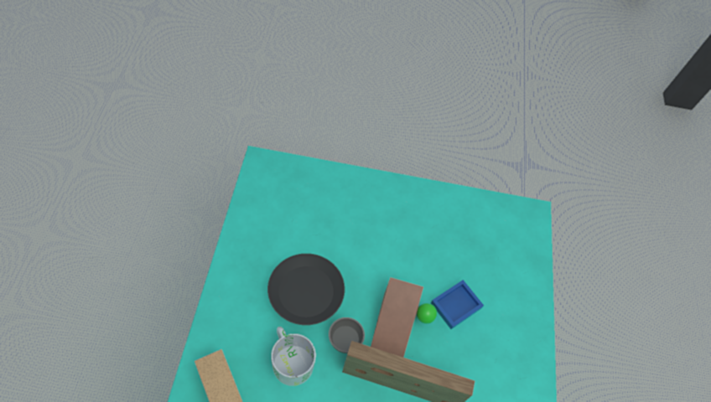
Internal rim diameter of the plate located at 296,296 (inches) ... 5.7
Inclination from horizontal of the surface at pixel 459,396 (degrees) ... 89
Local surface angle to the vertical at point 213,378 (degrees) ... 90
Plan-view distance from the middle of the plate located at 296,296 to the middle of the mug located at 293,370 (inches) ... 5.8
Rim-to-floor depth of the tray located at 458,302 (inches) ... 0.4
